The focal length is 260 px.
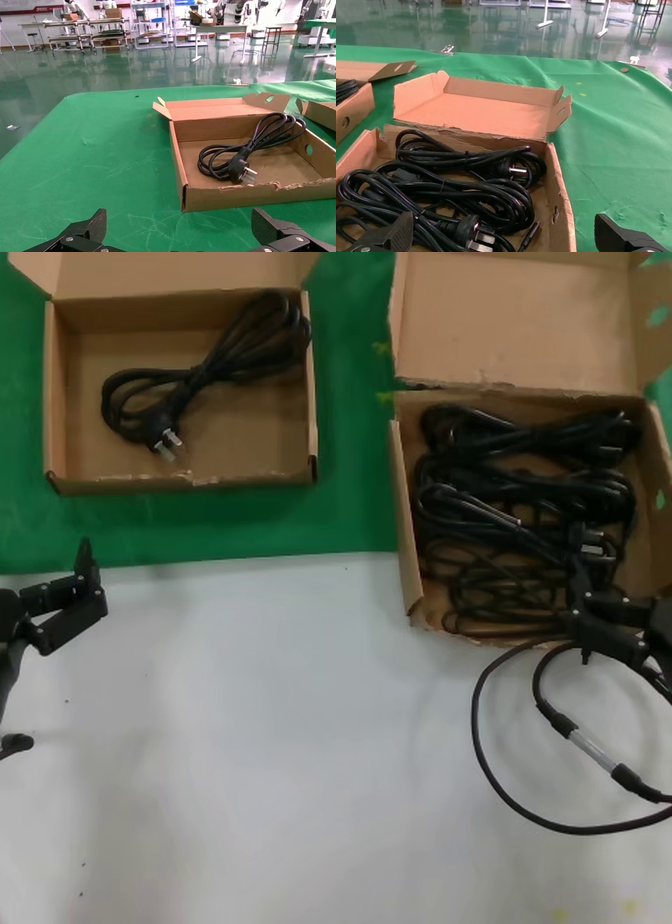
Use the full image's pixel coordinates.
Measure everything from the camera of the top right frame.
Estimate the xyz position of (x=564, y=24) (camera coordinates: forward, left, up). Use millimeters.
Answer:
(3513, -826, 1395)

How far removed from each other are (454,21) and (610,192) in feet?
12.38

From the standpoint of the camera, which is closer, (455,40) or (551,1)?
(455,40)

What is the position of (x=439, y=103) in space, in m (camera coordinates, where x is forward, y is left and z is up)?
(0.479, 0.121, 0.042)

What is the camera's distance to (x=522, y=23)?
11.684 ft

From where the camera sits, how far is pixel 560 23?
3572 mm

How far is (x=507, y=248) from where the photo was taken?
0.25m

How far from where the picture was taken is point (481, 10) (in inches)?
162.95

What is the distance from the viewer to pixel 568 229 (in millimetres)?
239

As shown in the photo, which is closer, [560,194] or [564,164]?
[560,194]

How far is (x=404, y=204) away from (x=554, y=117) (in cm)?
25.2

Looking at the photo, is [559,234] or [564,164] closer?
[559,234]

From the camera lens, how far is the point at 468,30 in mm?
3285

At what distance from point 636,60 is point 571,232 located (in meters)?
2.72

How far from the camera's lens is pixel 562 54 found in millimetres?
2669

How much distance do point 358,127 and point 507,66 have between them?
0.38 metres

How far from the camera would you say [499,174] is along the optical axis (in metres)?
0.32
